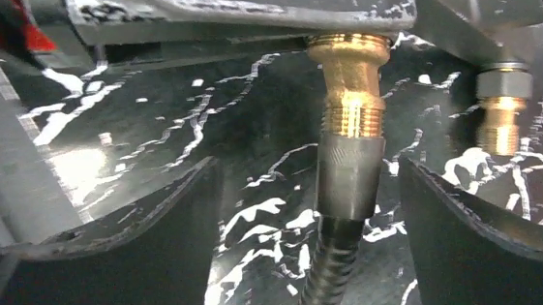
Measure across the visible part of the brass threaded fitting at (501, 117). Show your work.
Actual size ≈ 3.2 cm
Edge pixels: (499, 155), (503, 97)
Size in the image = √((503 - 499)² + (155 - 97)²) = 58 px
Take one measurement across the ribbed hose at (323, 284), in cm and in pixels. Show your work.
Actual size ≈ 1.3 cm
Edge pixels: (307, 279), (343, 291)
Size in the image = √((343 - 307)² + (291 - 279)²) = 38 px
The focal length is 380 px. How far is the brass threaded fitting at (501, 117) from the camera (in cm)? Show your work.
Depth = focal length · actual size / size in the image = 380 · 3.2 / 58 = 21.0 cm
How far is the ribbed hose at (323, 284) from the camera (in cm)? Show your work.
Depth = focal length · actual size / size in the image = 380 · 1.3 / 38 = 13.0 cm
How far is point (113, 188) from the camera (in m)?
0.19
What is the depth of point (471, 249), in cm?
8.1
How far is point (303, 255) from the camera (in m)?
0.20
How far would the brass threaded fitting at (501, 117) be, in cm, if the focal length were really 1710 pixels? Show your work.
Depth = focal length · actual size / size in the image = 1710 · 3.2 / 58 = 94.3 cm
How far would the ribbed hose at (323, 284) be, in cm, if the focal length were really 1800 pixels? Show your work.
Depth = focal length · actual size / size in the image = 1800 · 1.3 / 38 = 61.6 cm
